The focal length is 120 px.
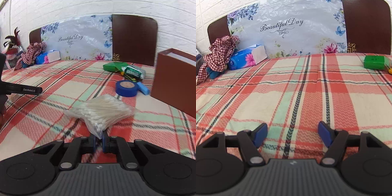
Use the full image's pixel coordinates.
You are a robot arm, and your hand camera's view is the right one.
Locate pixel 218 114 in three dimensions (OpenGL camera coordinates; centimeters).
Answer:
(-14.7, -3.3, -20.4)

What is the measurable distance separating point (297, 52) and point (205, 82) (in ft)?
1.227

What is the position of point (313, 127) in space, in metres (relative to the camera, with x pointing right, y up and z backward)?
(0.025, -0.038, -0.154)

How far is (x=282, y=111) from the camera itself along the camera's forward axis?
0.617 ft

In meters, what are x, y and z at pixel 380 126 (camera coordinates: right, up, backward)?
(0.117, -0.038, -0.133)

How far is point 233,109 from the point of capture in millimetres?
208

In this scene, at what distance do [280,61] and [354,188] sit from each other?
0.397 m

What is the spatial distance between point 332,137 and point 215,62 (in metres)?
0.429

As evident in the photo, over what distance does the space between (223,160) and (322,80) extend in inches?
8.91

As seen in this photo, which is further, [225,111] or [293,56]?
[293,56]

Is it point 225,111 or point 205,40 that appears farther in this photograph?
point 205,40

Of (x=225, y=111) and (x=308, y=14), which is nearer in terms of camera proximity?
(x=225, y=111)

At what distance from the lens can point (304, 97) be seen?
0.688ft

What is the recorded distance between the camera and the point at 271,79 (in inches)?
11.26

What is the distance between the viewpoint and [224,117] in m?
0.195

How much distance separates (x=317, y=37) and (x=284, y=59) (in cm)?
14.6

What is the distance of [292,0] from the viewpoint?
0.333 m

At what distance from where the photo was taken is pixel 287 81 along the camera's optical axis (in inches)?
10.36

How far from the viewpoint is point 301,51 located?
0.440 m

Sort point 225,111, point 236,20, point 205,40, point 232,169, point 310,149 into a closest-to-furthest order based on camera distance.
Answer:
point 232,169 < point 310,149 < point 225,111 < point 236,20 < point 205,40

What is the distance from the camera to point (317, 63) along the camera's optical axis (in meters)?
0.334

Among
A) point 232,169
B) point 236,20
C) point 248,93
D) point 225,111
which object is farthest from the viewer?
point 236,20

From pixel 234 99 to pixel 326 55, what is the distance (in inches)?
12.29
